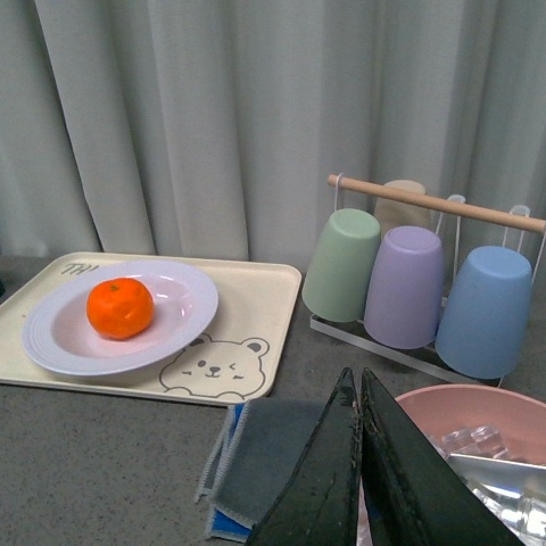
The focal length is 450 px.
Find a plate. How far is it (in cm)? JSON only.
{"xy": [60, 340], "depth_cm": 51.3}
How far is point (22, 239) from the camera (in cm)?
73.4
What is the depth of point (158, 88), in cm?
57.3
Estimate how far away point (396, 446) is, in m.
0.074
